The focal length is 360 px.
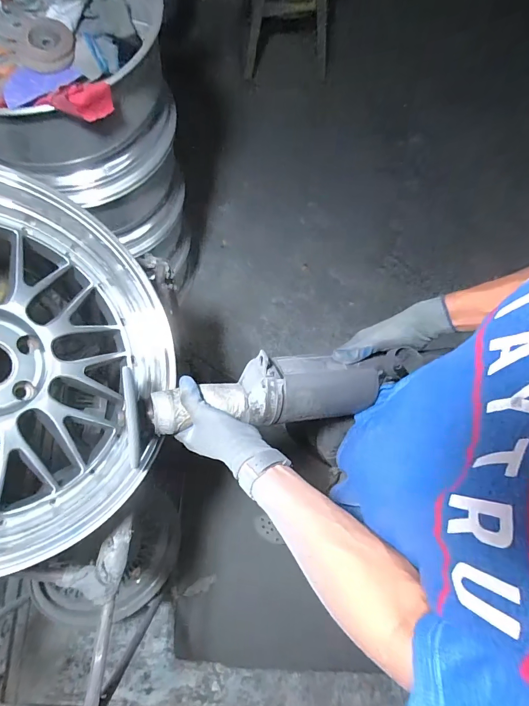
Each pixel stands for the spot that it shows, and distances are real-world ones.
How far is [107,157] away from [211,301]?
0.690 m

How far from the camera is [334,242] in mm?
1588

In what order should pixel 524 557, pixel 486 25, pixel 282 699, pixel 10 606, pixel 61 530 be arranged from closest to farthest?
pixel 524 557
pixel 61 530
pixel 10 606
pixel 282 699
pixel 486 25

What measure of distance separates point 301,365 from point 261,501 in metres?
0.208

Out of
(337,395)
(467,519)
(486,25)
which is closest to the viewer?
(467,519)

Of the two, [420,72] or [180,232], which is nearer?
[180,232]

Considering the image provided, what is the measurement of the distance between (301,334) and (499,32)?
125.9 centimetres

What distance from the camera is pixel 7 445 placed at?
0.424 m

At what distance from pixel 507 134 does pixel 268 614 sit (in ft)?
7.055

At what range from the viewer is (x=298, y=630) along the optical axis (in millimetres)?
1095

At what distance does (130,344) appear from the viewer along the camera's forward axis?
0.588m

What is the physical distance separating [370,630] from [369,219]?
67.28 inches

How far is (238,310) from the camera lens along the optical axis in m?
1.426

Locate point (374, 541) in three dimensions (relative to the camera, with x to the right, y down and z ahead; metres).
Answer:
(0.099, 0.181, 0.346)

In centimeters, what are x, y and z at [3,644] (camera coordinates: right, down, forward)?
(-77.8, 86.9, 89.7)

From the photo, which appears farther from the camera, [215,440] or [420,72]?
[420,72]

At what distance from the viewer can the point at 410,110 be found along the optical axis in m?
1.684

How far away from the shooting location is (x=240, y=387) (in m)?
0.533

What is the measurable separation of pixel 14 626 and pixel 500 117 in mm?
2629

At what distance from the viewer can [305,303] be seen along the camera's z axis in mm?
1466

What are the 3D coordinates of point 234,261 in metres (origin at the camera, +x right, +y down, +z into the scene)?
(-0.140, -0.351, 1.474)

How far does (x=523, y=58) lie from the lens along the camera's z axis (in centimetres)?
161.3

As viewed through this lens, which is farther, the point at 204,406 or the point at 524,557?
the point at 204,406
